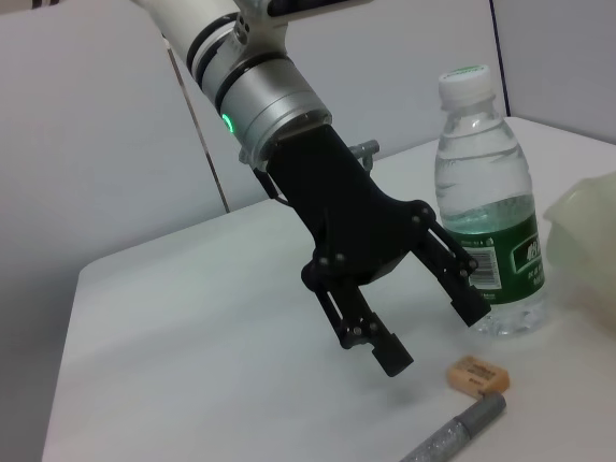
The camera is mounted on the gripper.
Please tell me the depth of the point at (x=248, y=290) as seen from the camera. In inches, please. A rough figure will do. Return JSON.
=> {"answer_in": 24}
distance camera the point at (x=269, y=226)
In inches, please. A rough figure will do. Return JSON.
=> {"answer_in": 30}
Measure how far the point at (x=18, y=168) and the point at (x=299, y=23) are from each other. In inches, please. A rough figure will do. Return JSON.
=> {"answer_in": 15}
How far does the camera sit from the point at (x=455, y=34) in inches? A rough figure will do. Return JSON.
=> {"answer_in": 33}
